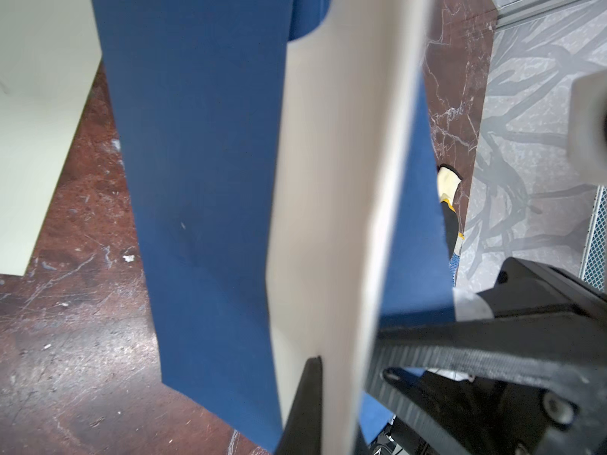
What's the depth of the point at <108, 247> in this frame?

18 centimetres

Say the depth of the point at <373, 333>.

9 centimetres

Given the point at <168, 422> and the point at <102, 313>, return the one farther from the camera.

the point at <168, 422>

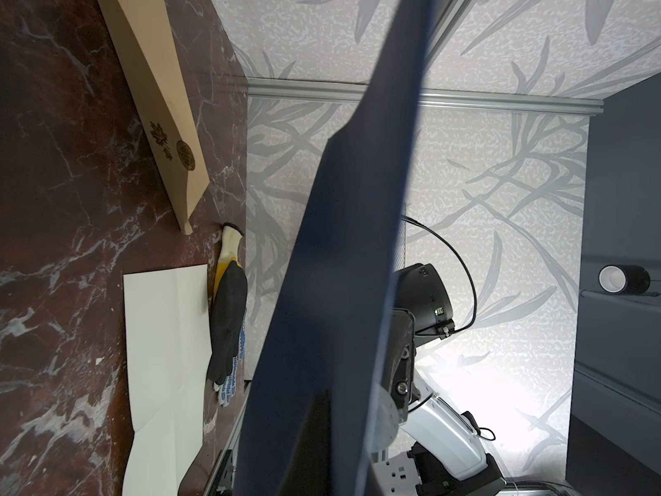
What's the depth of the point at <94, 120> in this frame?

21 centimetres

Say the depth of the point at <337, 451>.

7 centimetres

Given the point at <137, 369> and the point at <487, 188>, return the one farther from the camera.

the point at <487, 188>

